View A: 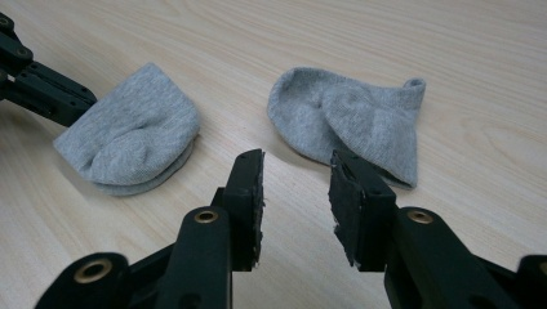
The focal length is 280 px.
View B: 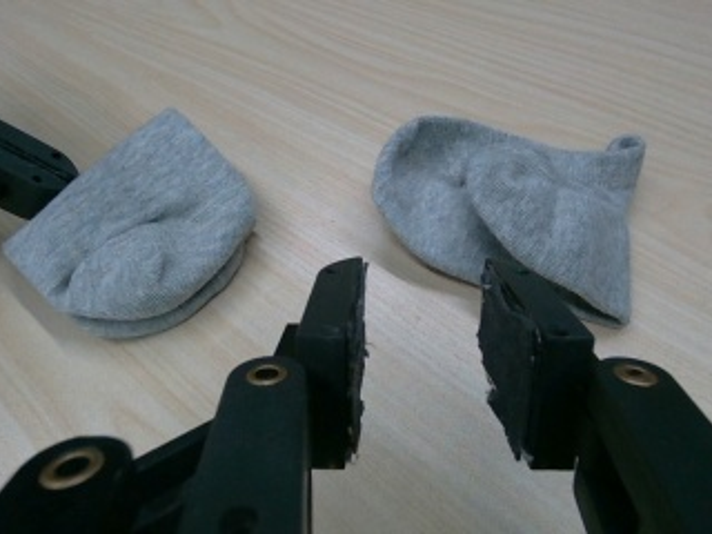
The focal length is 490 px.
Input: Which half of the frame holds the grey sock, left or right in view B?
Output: left
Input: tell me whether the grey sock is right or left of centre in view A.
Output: left
